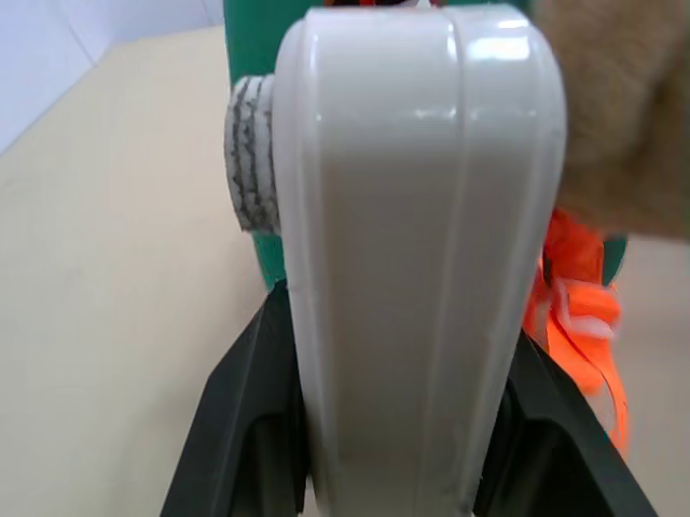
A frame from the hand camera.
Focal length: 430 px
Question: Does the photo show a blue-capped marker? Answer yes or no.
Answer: No.

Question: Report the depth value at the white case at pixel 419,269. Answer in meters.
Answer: ~0.054 meters.

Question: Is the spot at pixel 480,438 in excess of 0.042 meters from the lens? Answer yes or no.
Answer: Yes.

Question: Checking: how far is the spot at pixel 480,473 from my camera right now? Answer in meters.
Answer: ~0.064 meters.

